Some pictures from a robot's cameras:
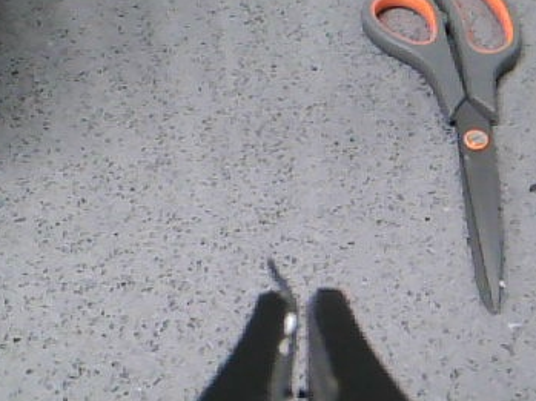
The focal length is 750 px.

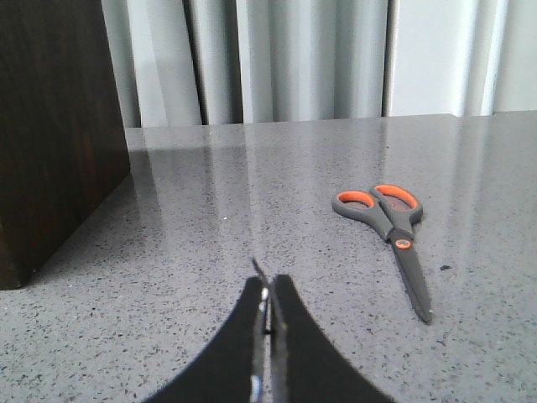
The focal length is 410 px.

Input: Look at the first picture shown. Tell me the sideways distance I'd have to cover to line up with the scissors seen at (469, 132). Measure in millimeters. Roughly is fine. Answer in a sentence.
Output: The TCP must translate sideways to align with the scissors seen at (469, 132), by 76 mm right.
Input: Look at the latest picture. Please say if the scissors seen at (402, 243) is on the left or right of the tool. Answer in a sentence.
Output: For alignment with the scissors seen at (402, 243), the direction of travel is right.
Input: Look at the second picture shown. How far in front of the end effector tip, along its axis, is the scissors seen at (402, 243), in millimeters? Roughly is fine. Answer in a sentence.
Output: The scissors seen at (402, 243) lies ahead of the gripper tips, along the gripper axis, by 178 mm.
